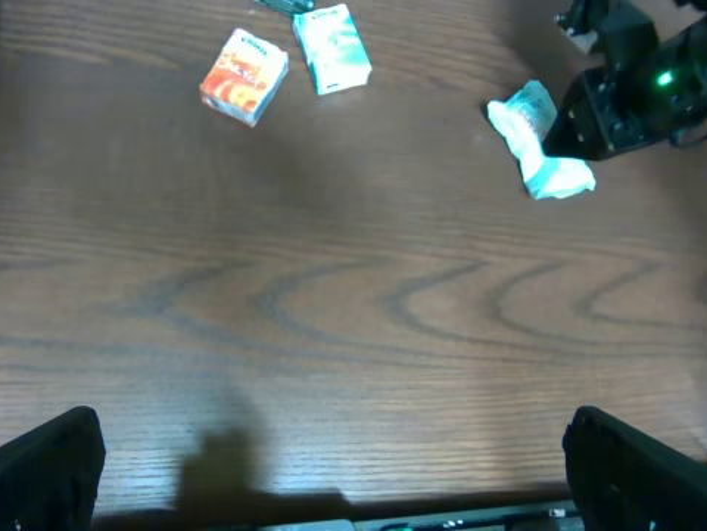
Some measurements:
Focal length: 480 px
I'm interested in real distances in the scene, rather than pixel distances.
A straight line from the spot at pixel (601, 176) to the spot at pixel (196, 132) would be 16 in long.
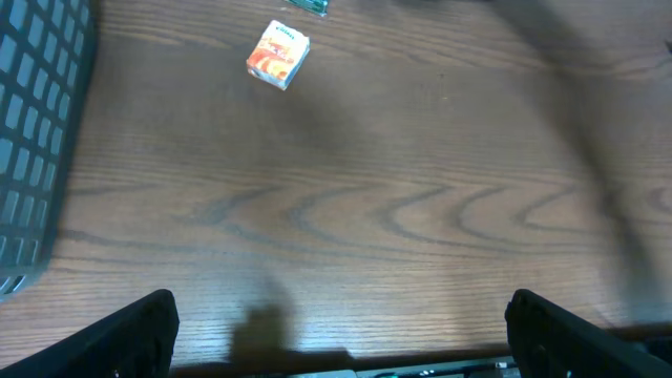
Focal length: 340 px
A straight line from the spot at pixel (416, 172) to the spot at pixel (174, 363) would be 14 in long.
